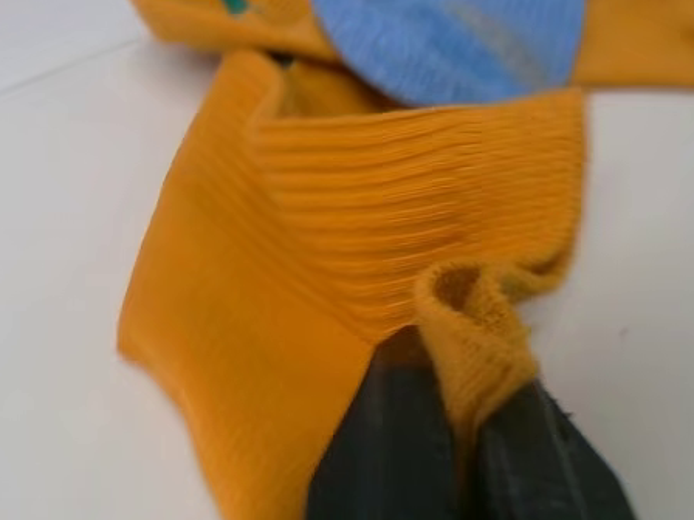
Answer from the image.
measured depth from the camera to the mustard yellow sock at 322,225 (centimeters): 11.2
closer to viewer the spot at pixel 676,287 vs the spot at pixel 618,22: spot at pixel 676,287
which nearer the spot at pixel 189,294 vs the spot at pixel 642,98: spot at pixel 189,294
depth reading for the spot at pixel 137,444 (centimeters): 11.1
